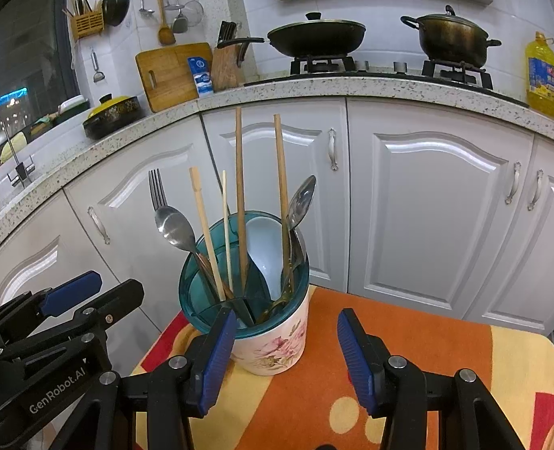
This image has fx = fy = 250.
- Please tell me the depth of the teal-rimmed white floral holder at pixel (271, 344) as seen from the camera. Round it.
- I'd estimate 18 centimeters.
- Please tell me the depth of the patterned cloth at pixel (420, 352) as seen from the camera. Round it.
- I'd estimate 22 centimeters.
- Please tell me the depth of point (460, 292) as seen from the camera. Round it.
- I'd estimate 59 centimeters.
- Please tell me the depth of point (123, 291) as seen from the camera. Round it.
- I'd estimate 13 centimeters.
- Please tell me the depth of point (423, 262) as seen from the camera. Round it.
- I'd estimate 61 centimeters.
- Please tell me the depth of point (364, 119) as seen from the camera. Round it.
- I'd estimate 49 centimeters.
